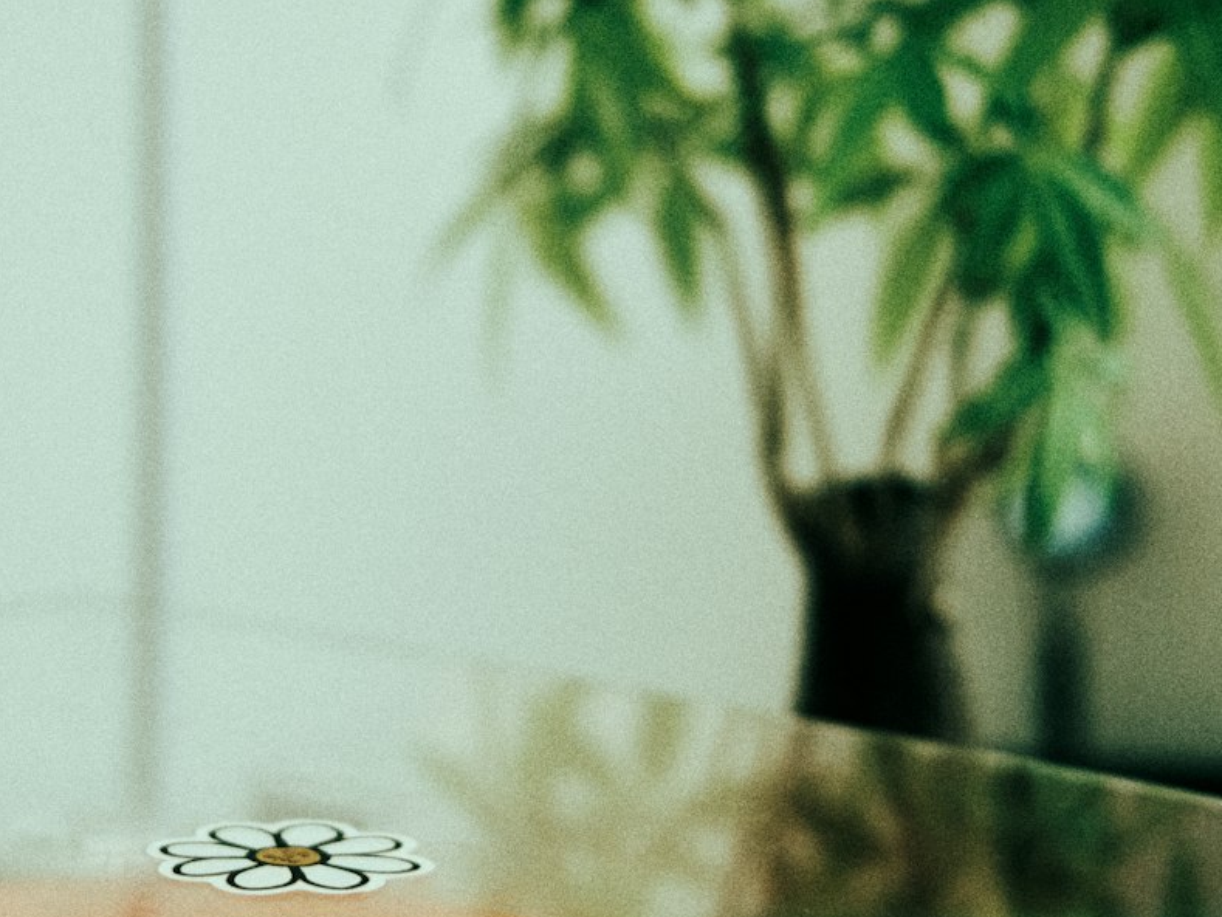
Question: For this photo, is the plant stem at (779,250) or the point at (28,403) closer to the camera?
Answer: plant stem at (779,250)

Question: From the point at (73,59), how far is the plant stem at (779,250) in cm? Number only.
Answer: 34.5

Question: What distance separates the point at (843,515) from the camera in cm? Number only.
Answer: 95.5

Question: 59 centimeters: is the point at (73,59) farther than that from the camera? Yes or no?
Answer: yes

Question: What depth does the camera see the point at (1052,429) at in cm? Number only.
Answer: 92.8

